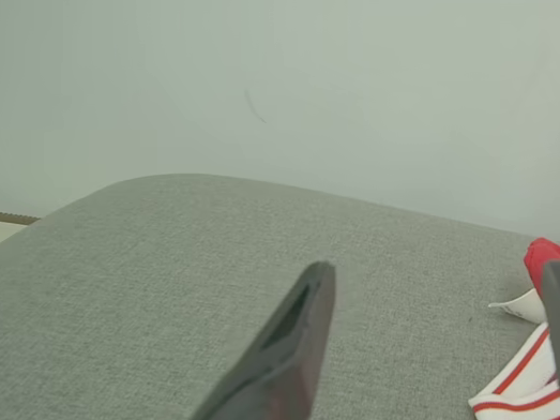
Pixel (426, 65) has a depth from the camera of 543 millimeters.
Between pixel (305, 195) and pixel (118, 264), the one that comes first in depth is pixel (118, 264).
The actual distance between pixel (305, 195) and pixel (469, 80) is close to 231 millimeters.
